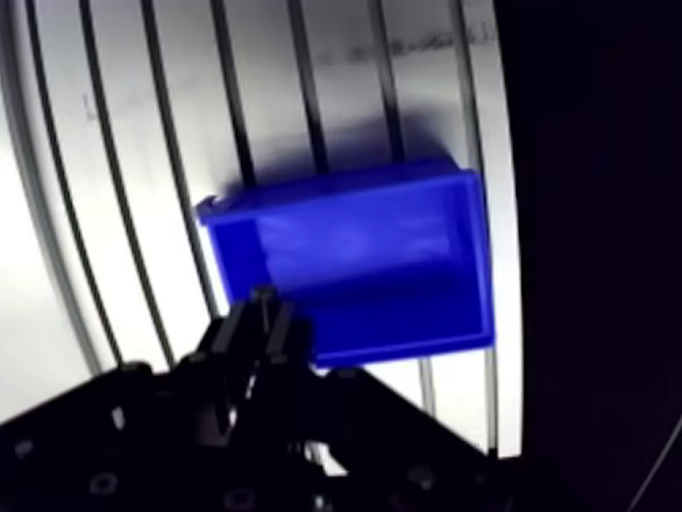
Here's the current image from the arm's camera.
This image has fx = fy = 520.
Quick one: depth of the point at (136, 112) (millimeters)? Roughly 334 mm
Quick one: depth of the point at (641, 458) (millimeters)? Roughly 1539 mm
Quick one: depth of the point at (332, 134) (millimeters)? Roughly 329 mm
